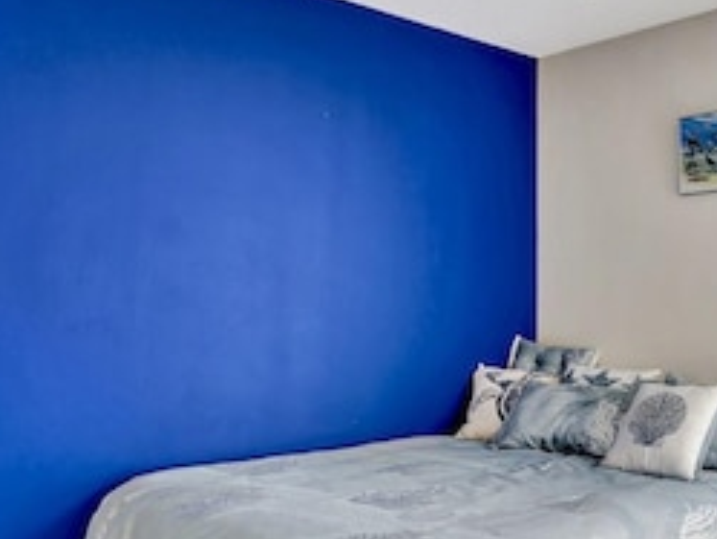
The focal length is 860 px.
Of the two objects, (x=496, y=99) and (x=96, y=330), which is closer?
(x=96, y=330)

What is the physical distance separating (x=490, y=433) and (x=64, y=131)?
1.97 meters

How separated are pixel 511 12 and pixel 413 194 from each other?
0.91 m

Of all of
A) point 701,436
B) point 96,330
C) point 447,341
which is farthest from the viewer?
point 447,341

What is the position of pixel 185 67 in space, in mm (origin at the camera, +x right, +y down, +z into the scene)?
(-595, -730, 3542)

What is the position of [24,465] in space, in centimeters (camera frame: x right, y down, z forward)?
(-106, 67, 314)

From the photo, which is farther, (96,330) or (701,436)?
(96,330)

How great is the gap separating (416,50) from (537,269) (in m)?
1.24

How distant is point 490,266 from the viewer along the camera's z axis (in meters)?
4.31

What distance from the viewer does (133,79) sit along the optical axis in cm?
344

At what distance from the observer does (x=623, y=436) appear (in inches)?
118

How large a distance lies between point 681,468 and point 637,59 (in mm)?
2051

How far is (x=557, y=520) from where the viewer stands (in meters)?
2.31

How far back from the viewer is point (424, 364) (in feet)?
13.3

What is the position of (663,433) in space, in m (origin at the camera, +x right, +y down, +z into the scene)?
(1.07, 0.58, 2.85)

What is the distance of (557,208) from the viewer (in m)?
4.36

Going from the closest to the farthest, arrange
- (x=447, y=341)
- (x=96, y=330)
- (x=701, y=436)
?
(x=701, y=436)
(x=96, y=330)
(x=447, y=341)

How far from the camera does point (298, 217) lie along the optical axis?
12.3 feet

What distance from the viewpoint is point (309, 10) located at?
3828 millimetres

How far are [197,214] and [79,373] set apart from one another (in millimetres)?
720

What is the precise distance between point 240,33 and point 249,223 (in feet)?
2.40

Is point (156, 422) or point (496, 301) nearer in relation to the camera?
point (156, 422)

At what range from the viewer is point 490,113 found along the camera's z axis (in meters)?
4.36
